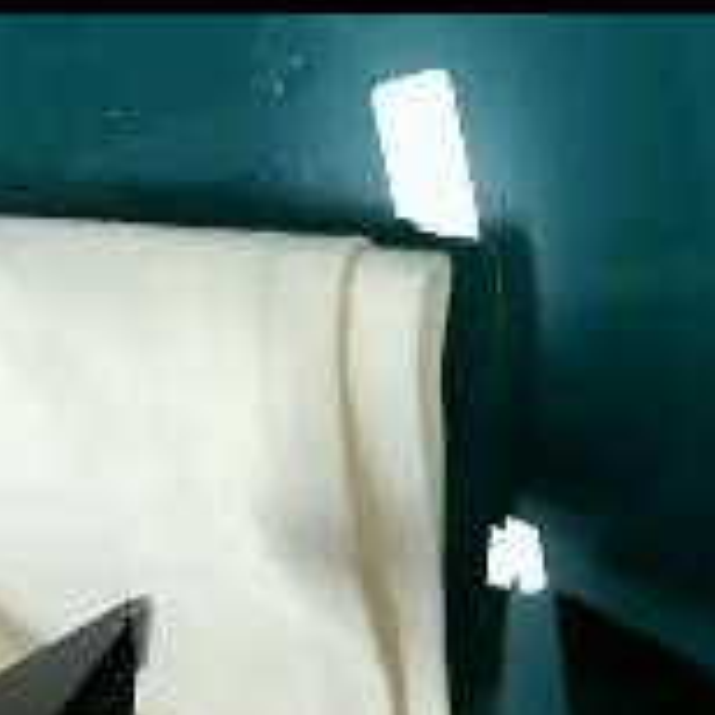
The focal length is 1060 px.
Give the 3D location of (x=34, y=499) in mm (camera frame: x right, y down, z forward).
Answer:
(-60, 26, 193)

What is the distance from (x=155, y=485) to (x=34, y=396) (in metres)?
0.03

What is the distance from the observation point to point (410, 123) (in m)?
0.15

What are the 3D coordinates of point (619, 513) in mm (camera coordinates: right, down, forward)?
(39, 23, 158)

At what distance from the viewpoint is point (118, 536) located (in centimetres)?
18.8

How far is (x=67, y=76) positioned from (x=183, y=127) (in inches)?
0.90

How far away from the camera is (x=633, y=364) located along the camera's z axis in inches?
5.97

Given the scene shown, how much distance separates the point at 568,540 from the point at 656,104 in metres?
0.06

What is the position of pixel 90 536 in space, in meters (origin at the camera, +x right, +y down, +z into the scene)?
(-0.049, 0.033, 0.190)

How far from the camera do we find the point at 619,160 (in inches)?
5.73

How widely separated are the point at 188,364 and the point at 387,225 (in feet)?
0.13

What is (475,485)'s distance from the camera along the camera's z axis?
0.17 metres

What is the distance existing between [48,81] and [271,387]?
6.4 centimetres

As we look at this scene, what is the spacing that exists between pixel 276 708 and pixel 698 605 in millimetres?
76

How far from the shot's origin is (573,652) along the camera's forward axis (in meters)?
0.15

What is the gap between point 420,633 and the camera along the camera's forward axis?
171 mm

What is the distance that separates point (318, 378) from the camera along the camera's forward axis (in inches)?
6.37

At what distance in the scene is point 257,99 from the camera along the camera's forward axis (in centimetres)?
16.4
